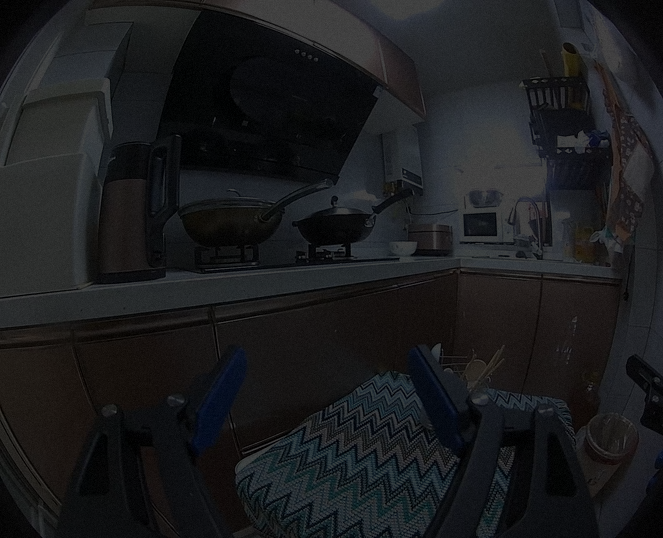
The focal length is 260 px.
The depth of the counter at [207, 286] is 38cm.
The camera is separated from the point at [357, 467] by 36cm.
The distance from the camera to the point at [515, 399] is 48cm.
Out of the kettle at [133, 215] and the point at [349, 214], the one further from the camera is the point at [349, 214].
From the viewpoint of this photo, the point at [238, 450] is 43cm away.
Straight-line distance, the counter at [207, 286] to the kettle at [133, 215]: 19cm.
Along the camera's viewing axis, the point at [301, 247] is 122cm out.
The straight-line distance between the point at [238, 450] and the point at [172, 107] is 98cm.
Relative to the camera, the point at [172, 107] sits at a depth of 56cm.
